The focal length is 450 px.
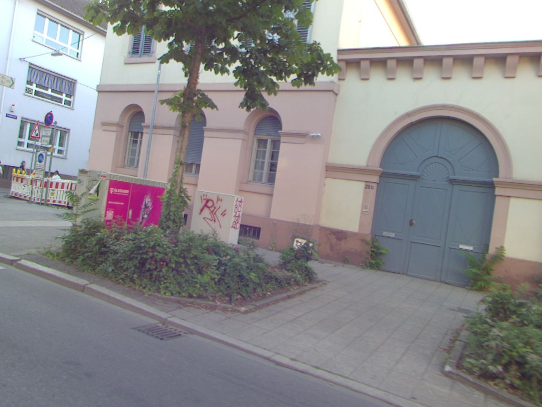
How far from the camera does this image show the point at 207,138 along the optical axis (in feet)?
45.3

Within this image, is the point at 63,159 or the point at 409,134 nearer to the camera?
the point at 409,134

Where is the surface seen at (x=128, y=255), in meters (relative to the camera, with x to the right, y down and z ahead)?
(-2.15, 0.76, 6.62)

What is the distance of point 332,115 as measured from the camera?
40.3ft

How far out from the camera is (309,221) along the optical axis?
12098mm

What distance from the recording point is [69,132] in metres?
27.8

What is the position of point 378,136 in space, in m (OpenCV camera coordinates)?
(2.79, -1.67, 11.80)

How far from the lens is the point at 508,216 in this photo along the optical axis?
10.4 metres

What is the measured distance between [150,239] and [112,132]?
1054 centimetres

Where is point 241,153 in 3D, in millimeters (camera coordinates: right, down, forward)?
(-905, -1432, 13334)

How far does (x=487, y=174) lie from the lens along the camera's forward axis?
426 inches

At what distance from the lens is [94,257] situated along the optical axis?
686cm

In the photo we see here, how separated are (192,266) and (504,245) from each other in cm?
745

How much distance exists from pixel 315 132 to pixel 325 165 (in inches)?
36.0

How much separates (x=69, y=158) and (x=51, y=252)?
2235cm

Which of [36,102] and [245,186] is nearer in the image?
[245,186]

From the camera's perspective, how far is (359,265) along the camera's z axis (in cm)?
1179

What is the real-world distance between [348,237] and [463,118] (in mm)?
3920

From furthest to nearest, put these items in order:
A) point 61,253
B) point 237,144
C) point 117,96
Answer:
point 117,96 → point 237,144 → point 61,253

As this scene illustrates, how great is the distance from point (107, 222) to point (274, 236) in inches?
210

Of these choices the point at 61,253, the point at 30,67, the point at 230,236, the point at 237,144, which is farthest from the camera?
the point at 30,67

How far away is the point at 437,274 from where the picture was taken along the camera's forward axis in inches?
442

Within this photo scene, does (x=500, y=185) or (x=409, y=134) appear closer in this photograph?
(x=500, y=185)
